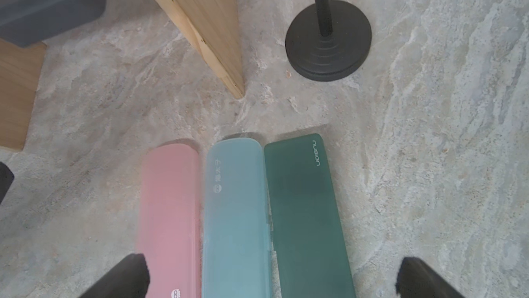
**With respect to the light blue pencil case at pixel [236, 265], does the black round-foot stand at pixel [326, 58] appear down or up in the frame?
1. up 2. down**
1

**Which side of the jaws is the black round-foot stand at pixel [326, 58] on in the picture, left or right?
1. right 2. left**
1

**Does the light blue pencil case at pixel [236, 265] appear to the left or to the right of the black round-foot stand at pixel [326, 58] in the frame?
1. left 2. right**
1

